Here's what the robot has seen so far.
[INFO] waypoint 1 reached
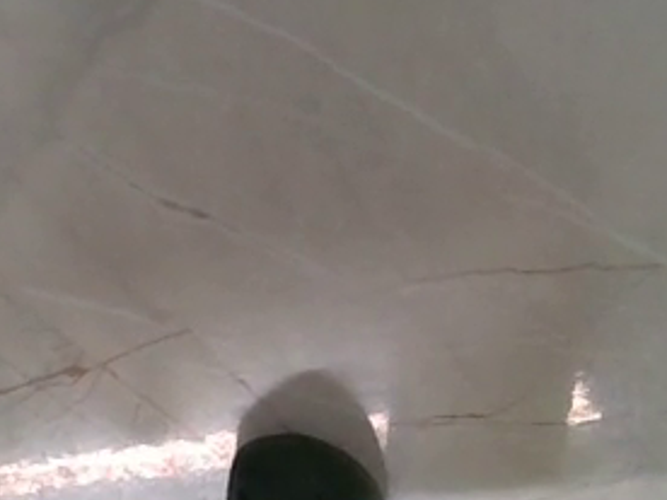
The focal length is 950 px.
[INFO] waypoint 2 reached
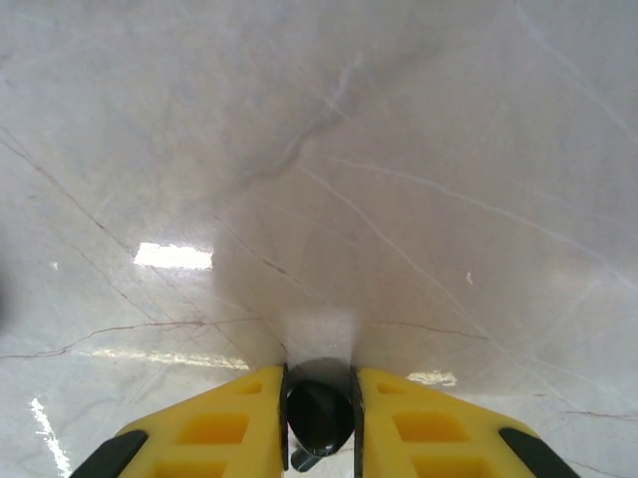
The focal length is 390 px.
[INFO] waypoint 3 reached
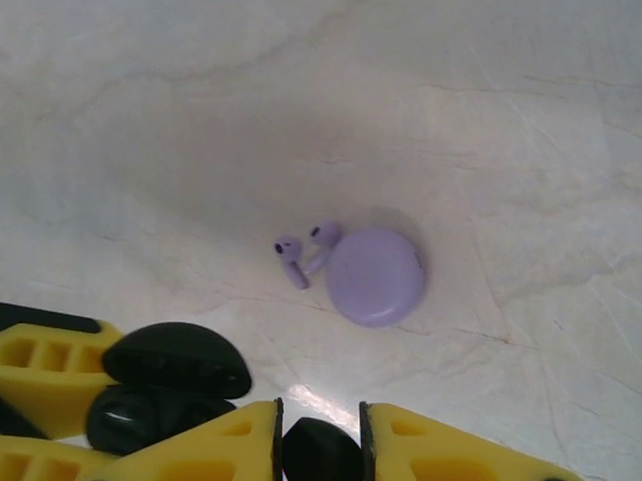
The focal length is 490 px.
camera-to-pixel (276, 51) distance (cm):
28.6
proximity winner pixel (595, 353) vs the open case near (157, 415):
open case near (157, 415)
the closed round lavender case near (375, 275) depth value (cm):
23.3
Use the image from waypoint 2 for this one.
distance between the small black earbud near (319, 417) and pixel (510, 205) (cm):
6.0
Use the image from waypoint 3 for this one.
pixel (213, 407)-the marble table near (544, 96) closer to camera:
pixel (213, 407)
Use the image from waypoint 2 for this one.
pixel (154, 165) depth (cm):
6.9
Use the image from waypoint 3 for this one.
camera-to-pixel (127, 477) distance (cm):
6.3
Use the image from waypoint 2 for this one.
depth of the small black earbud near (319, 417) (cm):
8.8
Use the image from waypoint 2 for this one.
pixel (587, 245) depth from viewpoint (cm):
7.1
